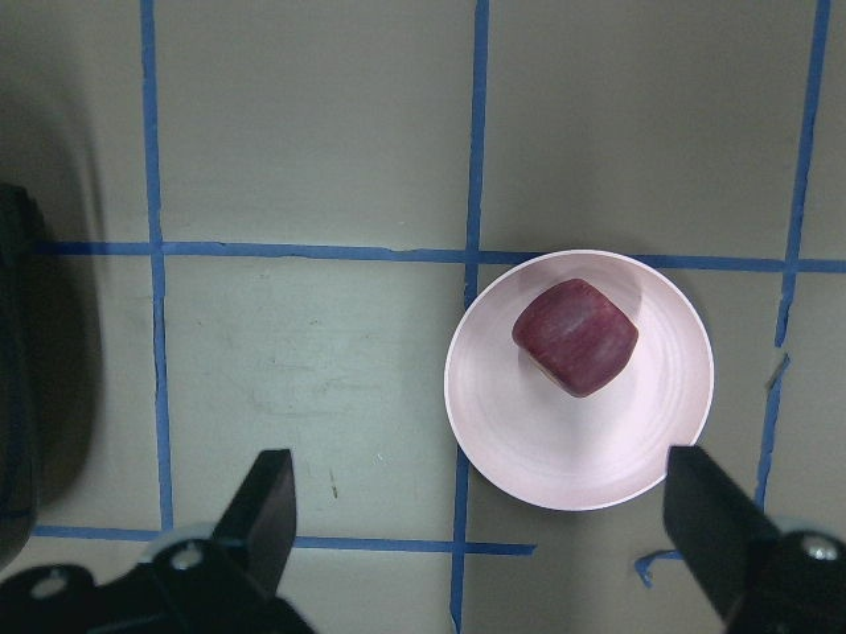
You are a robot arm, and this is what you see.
<question>left or right: gripper position relative to the wide pale pink plate seen at (557, 449) in the image?</question>
<answer>left</answer>
<question>The dark red apple seen at (576, 336) remains still. In the picture, must the wide pale pink plate seen at (557, 449) travel down or up to get to it?</question>
<answer>up</answer>
<question>Must the dark red apple seen at (576, 336) go left or right to be in the horizontal centre of the picture?</question>
<answer>left</answer>
